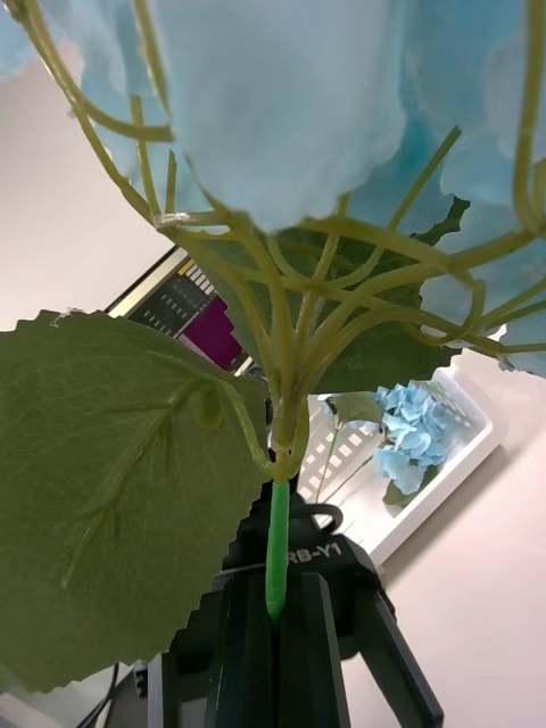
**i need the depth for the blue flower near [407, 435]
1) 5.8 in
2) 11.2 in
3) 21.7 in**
3) 21.7 in

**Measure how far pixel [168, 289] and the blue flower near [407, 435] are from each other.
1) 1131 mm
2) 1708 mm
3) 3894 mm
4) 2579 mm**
2) 1708 mm

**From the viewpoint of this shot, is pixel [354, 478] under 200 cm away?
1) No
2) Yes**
2) Yes

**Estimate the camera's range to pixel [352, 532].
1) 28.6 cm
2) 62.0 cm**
2) 62.0 cm

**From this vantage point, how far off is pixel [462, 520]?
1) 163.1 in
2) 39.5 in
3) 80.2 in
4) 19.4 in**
4) 19.4 in

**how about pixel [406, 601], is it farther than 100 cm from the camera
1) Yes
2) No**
2) No

